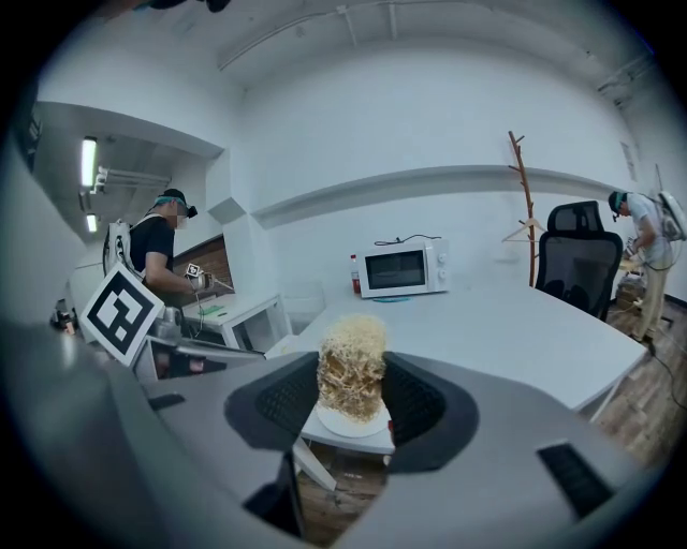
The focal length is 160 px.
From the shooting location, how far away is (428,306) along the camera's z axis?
0.602 meters

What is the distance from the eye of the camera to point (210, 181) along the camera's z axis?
1.149 metres

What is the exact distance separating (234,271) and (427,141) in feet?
6.463

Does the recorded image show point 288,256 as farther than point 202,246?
No

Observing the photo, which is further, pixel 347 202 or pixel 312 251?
pixel 312 251

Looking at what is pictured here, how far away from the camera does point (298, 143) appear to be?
1.059 metres

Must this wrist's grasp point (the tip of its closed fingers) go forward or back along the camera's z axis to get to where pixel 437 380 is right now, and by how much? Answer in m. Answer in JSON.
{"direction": "back", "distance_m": 0.044}

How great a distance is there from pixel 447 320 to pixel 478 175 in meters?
1.178

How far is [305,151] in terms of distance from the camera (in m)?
1.063

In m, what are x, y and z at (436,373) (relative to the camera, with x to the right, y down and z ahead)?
(0.044, 0.050, 0.068)

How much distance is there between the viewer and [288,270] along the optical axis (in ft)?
4.699

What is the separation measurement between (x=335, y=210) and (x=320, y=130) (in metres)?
0.663

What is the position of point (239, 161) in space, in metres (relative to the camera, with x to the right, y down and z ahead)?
(-0.986, -1.032, 1.142)

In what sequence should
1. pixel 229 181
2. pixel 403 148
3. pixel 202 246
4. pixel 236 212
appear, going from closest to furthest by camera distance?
pixel 403 148 < pixel 229 181 < pixel 236 212 < pixel 202 246

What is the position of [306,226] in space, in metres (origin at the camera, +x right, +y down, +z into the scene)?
(-0.349, -0.400, 1.311)

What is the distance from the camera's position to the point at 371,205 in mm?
1151

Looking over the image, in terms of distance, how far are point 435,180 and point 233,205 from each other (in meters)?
1.643

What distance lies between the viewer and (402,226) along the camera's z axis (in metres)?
1.127

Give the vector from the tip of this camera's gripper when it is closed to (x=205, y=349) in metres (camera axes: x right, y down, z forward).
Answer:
(-0.132, 0.020, 0.013)

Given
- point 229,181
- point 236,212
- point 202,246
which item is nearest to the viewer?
point 229,181

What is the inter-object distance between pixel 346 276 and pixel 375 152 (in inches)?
37.02

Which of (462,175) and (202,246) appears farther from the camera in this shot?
(202,246)

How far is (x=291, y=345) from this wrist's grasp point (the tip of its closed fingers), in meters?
0.440

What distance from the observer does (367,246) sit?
1217mm

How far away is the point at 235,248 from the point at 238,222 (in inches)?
9.75

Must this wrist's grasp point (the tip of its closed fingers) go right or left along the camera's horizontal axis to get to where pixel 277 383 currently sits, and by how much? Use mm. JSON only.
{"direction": "left", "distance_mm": 27}

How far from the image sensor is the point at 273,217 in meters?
1.375
